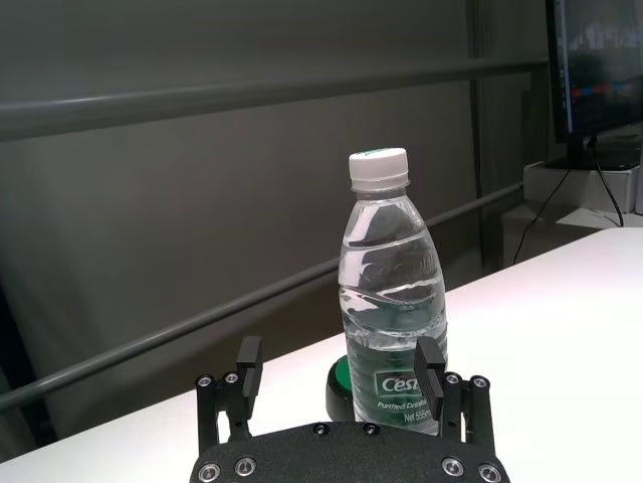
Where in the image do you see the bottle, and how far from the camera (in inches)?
column 392, row 291, 8.7 in
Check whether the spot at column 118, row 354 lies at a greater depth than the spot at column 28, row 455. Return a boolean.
True
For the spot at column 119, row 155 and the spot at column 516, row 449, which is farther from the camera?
The spot at column 119, row 155.
